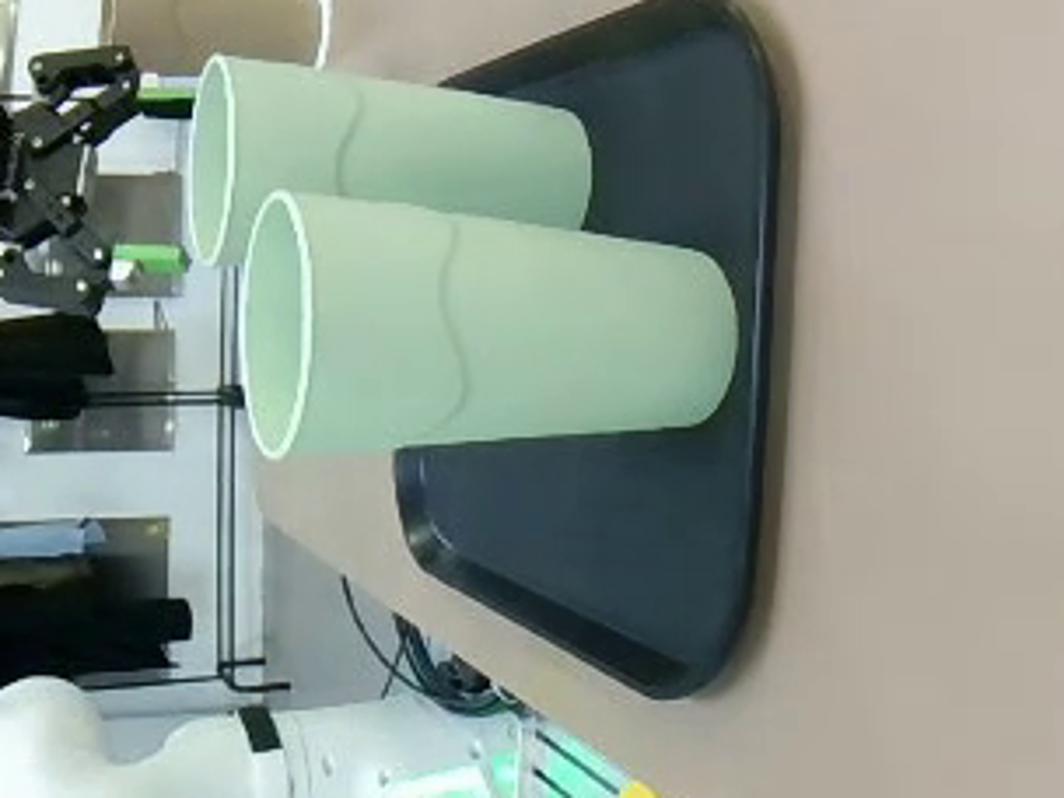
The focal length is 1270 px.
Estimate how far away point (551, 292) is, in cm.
39.9
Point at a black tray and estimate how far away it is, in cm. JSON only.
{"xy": [614, 540], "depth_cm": 52.0}
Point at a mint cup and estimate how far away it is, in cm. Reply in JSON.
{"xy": [278, 127], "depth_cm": 45.3}
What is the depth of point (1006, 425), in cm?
32.1
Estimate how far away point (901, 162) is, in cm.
35.0
